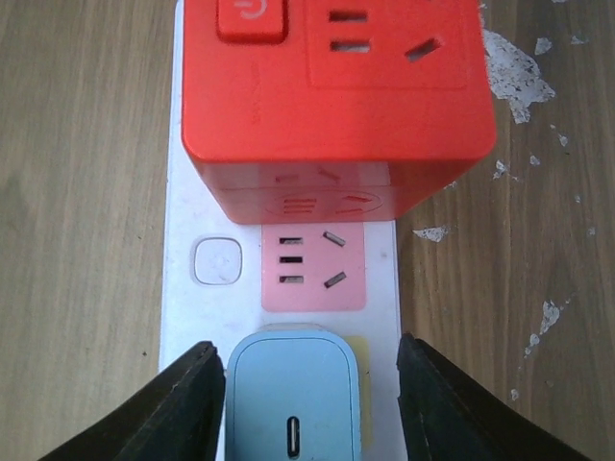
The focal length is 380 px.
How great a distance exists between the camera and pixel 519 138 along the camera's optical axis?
168 mm

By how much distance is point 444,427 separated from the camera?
0.070 m

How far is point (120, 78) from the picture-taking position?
163 millimetres

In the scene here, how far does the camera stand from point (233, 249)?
124 millimetres

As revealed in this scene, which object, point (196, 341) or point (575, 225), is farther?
point (575, 225)

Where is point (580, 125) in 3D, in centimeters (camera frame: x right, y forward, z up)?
(12.5, 17.0, 4.9)

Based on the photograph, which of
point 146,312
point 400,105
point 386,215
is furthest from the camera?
point 146,312

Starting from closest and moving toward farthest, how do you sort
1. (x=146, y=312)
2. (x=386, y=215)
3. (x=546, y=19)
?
(x=386, y=215) < (x=146, y=312) < (x=546, y=19)

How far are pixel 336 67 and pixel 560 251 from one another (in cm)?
14.2

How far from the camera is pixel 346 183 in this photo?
0.081 metres

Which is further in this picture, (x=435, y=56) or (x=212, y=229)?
(x=212, y=229)

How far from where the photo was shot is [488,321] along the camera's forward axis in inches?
6.03

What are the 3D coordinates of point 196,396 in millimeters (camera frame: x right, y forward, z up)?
(-23, 75, -33)

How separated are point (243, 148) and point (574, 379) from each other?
0.538 feet

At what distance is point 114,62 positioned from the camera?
0.164 metres

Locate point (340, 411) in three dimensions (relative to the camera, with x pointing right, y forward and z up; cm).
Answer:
(0.6, 7.7, -3.7)

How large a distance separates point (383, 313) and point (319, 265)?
26 millimetres

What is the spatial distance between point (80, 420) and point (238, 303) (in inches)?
3.20

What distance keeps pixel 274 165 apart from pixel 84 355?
0.409ft

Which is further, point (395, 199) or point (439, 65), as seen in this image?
point (395, 199)

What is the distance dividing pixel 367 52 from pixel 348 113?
14 millimetres

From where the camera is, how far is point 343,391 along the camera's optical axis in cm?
7.7

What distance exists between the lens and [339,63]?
7.0 centimetres
